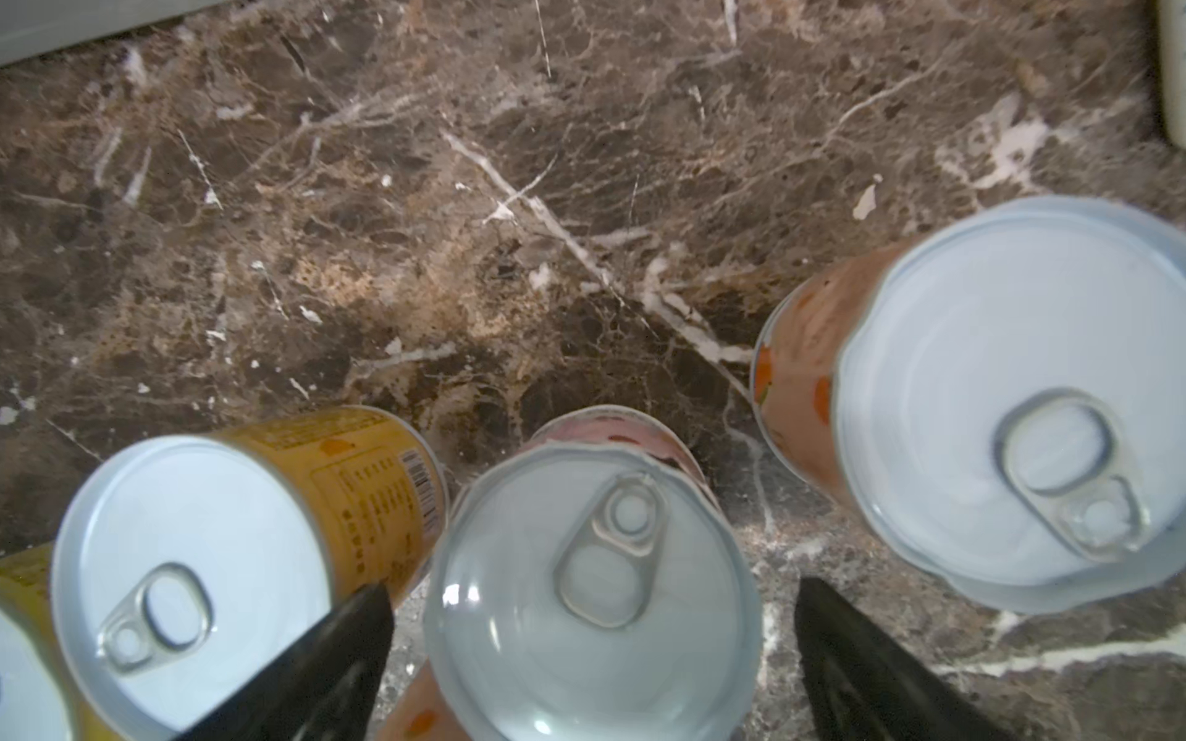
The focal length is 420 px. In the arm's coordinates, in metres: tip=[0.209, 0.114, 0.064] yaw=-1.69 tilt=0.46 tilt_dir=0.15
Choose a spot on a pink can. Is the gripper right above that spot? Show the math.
Pink can: at (590, 578)
Where the gripper would land: (587, 603)
Error right in the image: about 0.003 m
Error up in the image: about 0.010 m
Image right, in the arm's axes = (cos(yaw), sin(yaw)) = (cos(-1.69), sin(-1.69)) = (-0.119, -0.993)
Image up, in the arm's axes = (-sin(yaw), cos(yaw)) = (0.993, -0.119)
Move = error right * image right + error up * image up = 0.003 * (-0.119, -0.993) + 0.010 * (0.993, -0.119) = (0.010, -0.004) m
Goal = tip + move = (0.209, 0.114) + (0.010, -0.004) = (0.219, 0.110) m
Distance to move = sqrt(0.010^2 + (-0.004)^2) = 0.011 m
Lined up (within 0.02 m)? 0.011 < 0.02, so yes
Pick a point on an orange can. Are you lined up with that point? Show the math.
Orange can: at (1001, 417)
Where the gripper would land: (587, 603)
Error right in the image: about 0.083 m
Error up in the image: about 0.041 m
Image right, in the arm's axes = (cos(yaw), sin(yaw)) = (cos(-1.69), sin(-1.69)) = (-0.119, -0.993)
Image up, in the arm's axes = (-sin(yaw), cos(yaw)) = (0.993, -0.119)
Move = error right * image right + error up * image up = 0.083 * (-0.119, -0.993) + 0.041 * (0.993, -0.119) = (0.031, -0.087) m
Goal = tip + move = (0.209, 0.114) + (0.031, -0.087) = (0.240, 0.027) m
Distance to move = sqrt(0.031^2 + (-0.087)^2) = 0.092 m
Lined up (within 0.02 m)? 0.092 >= 0.02, so no
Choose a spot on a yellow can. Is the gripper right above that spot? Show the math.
Yellow can: at (224, 545)
Where the gripper would land: (587, 603)
Error right in the image: about -0.088 m
Error up in the image: about 0.010 m
Image right, in the arm's axes = (cos(yaw), sin(yaw)) = (cos(-1.69), sin(-1.69)) = (-0.119, -0.993)
Image up, in the arm's axes = (-sin(yaw), cos(yaw)) = (0.993, -0.119)
Move = error right * image right + error up * image up = -0.088 * (-0.119, -0.993) + 0.010 * (0.993, -0.119) = (0.020, 0.086) m
Goal = tip + move = (0.209, 0.114) + (0.020, 0.086) = (0.229, 0.200) m
Distance to move = sqrt(0.020^2 + 0.086^2) = 0.088 m
Lined up (within 0.02 m)? 0.088 >= 0.02, so no
